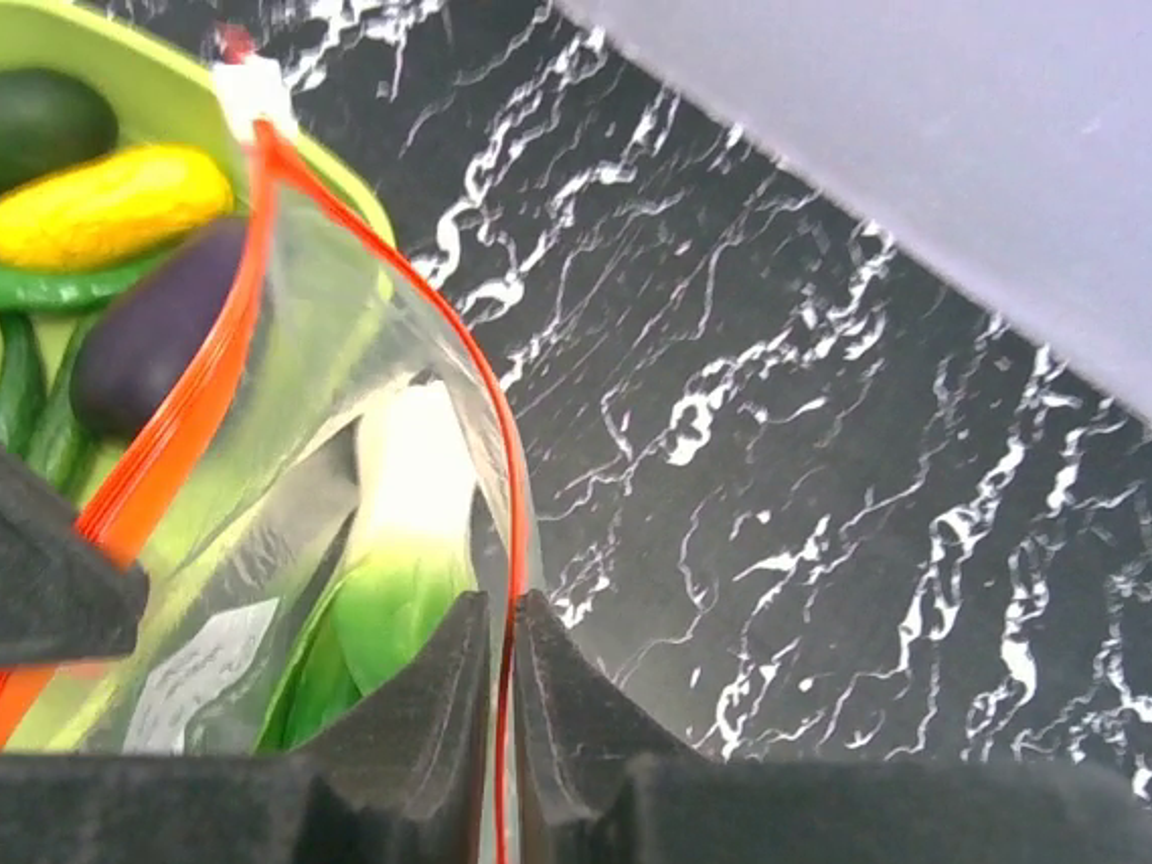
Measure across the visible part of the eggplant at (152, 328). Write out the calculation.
Physical size ≈ 12.2 cm
Edges: (86, 422), (233, 216)
Apparent size = √((233 - 86)² + (422 - 216)²) = 253 px
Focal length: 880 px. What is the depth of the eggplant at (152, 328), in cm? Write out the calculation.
Depth = focal length · physical size / apparent size = 880 · 12.2 / 253 = 42.4 cm
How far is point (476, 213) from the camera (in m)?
0.51
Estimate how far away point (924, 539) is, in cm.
48.4
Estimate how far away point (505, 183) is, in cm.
51.1
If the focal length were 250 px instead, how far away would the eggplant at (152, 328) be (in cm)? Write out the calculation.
Depth = focal length · physical size / apparent size = 250 · 12.2 / 253 = 12.1 cm
